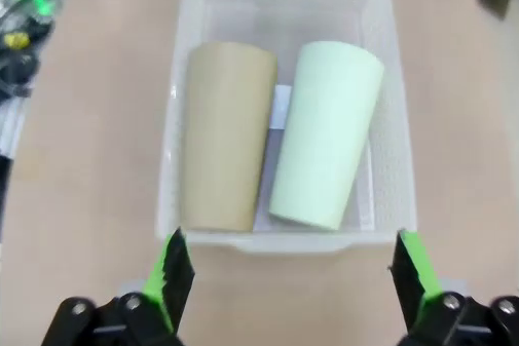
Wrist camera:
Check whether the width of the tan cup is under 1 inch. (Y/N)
N

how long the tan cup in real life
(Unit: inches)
approximately 6.1 inches

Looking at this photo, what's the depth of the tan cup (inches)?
approximately 12.0 inches

